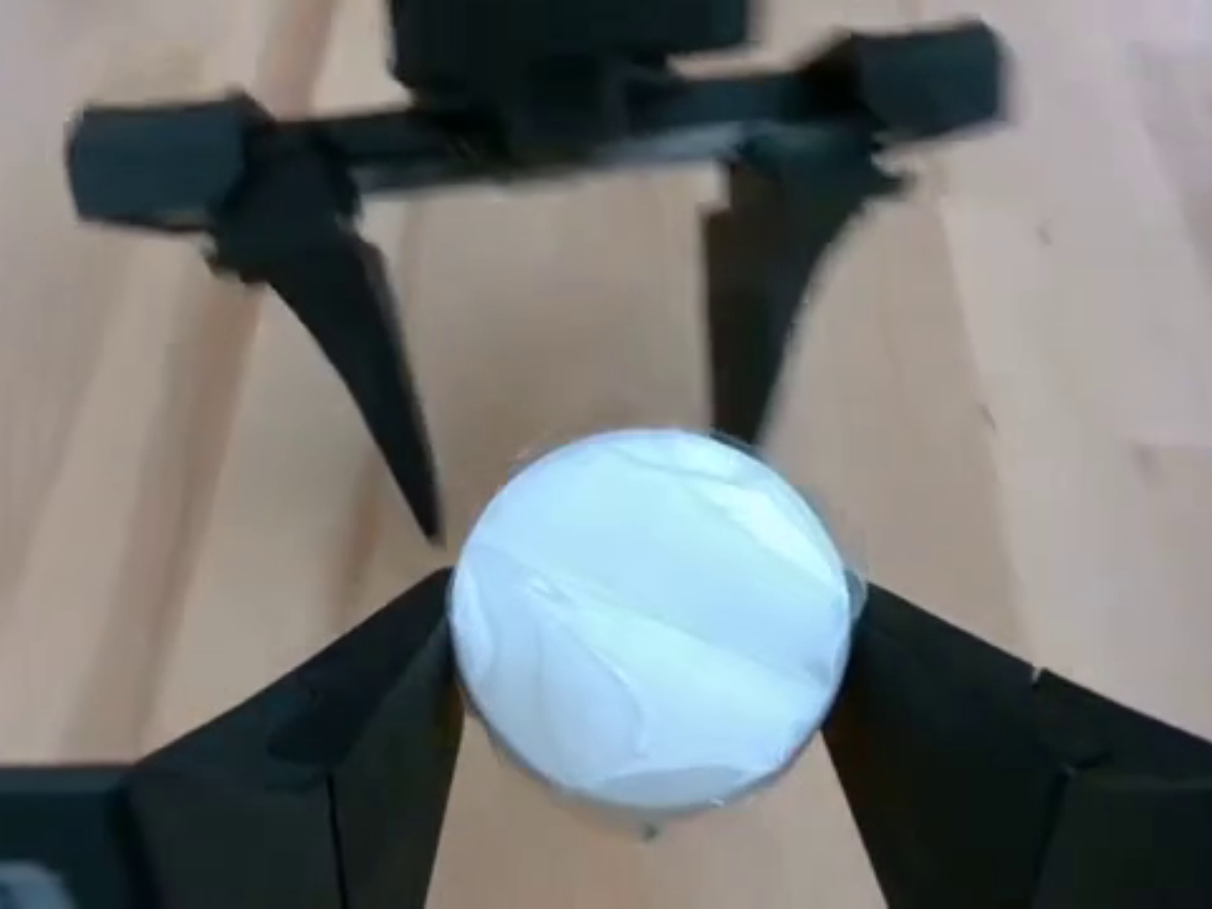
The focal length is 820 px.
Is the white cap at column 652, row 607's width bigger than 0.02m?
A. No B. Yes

B. Yes

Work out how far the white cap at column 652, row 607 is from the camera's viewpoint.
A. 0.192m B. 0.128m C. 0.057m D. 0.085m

D. 0.085m

